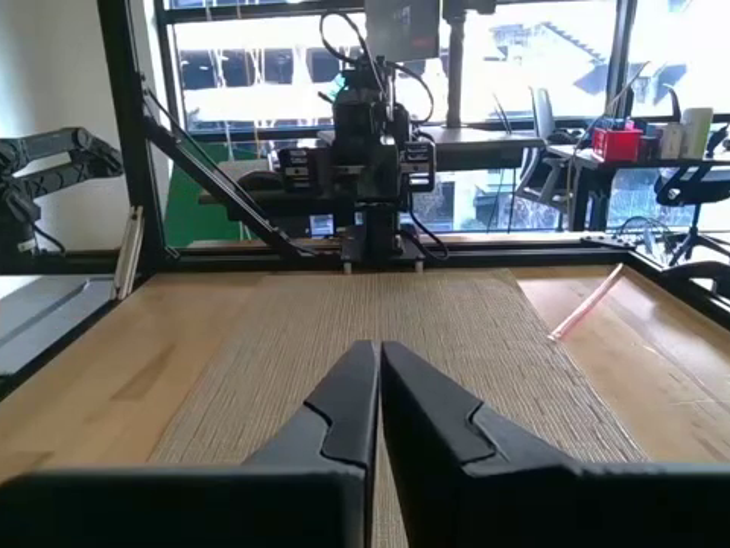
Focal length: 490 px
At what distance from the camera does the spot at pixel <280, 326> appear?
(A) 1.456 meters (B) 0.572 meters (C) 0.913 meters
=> B
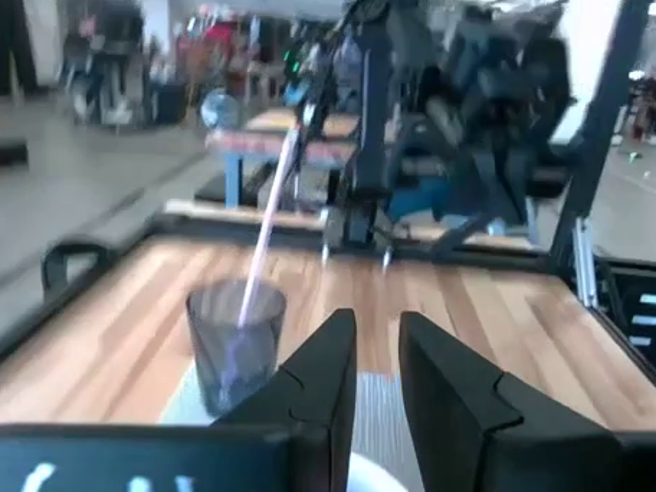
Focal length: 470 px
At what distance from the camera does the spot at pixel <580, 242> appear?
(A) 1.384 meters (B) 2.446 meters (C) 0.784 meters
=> C
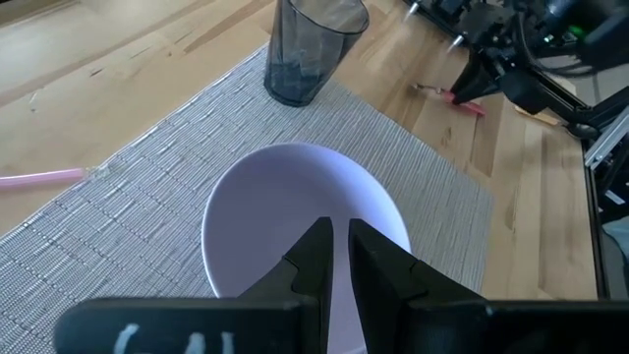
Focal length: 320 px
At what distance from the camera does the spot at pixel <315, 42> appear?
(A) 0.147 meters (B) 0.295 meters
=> B
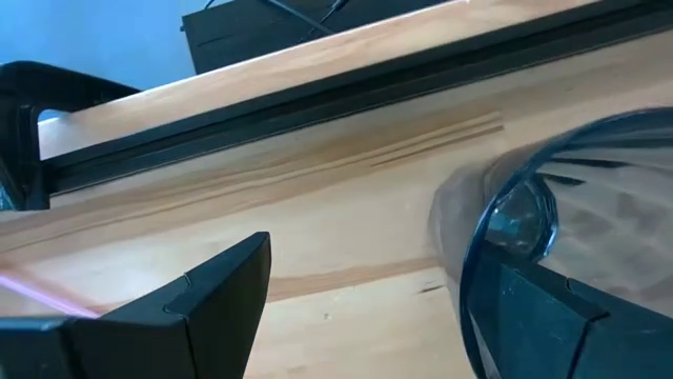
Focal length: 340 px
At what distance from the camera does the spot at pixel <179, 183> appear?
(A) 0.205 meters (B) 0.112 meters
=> A
